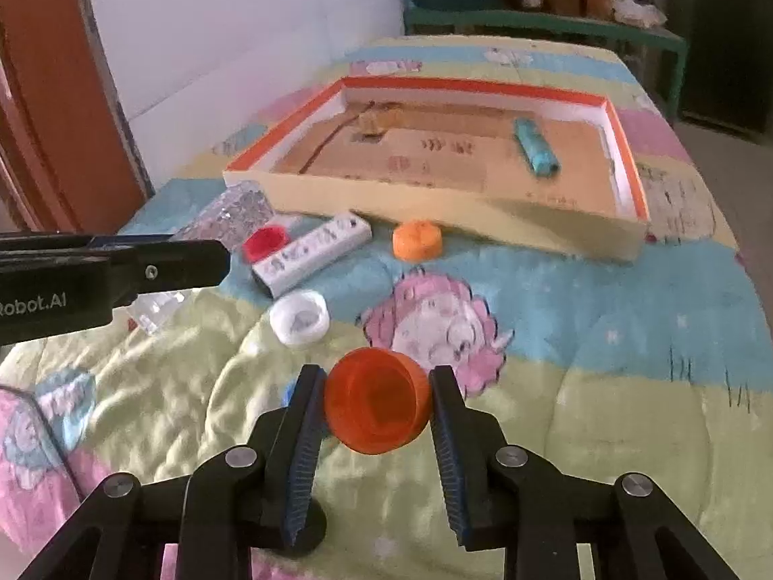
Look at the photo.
Q1. For my lab report, what is the width of the orange lid seen at (415,240) in centimeters? A rough figure will do. Just the number.
A1. 3

Q2. What's the depth to the orange lid seen at (415,240) in centimeters? A rough figure will do. Just the number.
A2. 24

Q3. What depth does the camera see the orange cup-shaped cap seen at (378,399) at in centimeters? A rough figure will do. Just the number.
A3. 11

